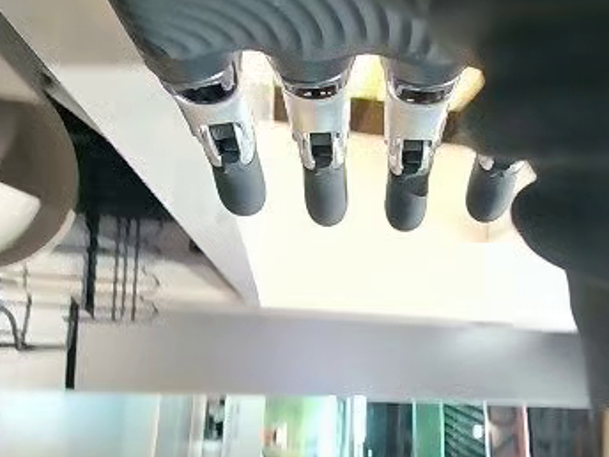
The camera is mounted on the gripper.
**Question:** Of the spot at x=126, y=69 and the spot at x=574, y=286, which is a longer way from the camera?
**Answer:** the spot at x=126, y=69

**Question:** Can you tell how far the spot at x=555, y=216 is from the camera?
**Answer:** 6.8 centimetres

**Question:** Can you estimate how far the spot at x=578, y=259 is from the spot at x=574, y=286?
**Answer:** 0.8 centimetres

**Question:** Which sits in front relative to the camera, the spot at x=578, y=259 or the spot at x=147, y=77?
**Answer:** the spot at x=578, y=259

